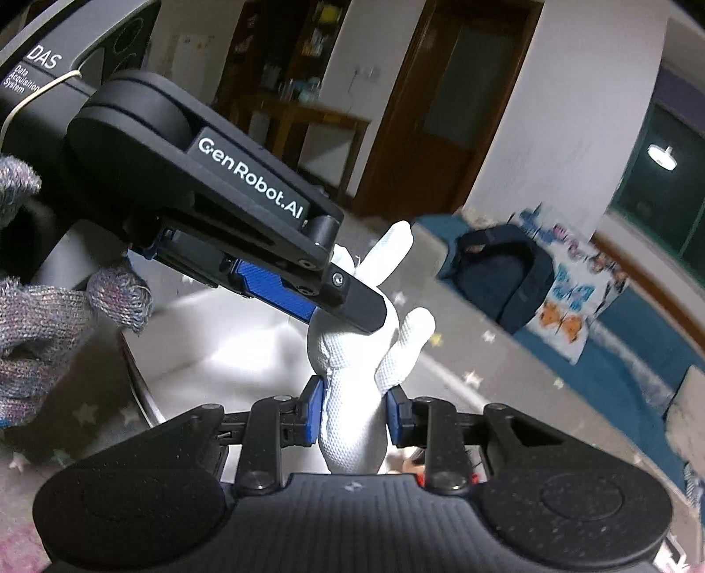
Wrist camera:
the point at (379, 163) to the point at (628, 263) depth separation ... 3 feet
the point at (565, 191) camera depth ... 5 feet
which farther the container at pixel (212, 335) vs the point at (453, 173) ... The point at (453, 173)
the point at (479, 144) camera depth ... 6 feet
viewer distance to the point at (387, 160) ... 8 feet
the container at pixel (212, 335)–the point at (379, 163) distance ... 8 feet
